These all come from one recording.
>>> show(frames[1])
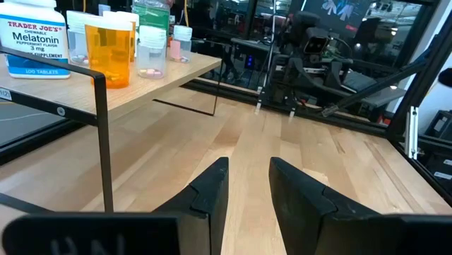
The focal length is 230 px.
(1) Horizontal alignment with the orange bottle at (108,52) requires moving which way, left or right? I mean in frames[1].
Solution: left
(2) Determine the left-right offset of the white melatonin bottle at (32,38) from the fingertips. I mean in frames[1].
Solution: 211mm left
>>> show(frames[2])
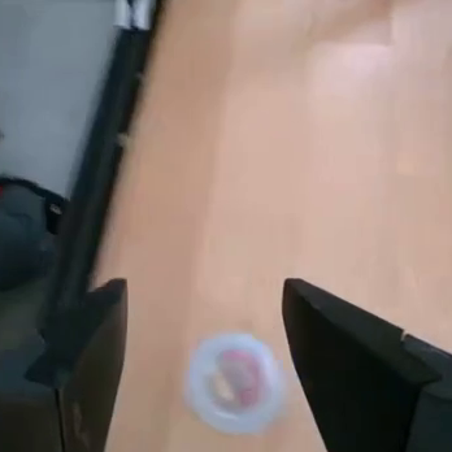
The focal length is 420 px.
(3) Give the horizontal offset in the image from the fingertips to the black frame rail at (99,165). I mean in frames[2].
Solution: 51mm left
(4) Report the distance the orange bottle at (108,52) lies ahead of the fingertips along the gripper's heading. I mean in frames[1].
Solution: ~166mm
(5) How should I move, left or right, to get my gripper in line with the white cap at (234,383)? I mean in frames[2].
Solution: right
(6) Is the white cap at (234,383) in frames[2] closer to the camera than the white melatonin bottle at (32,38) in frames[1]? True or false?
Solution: true
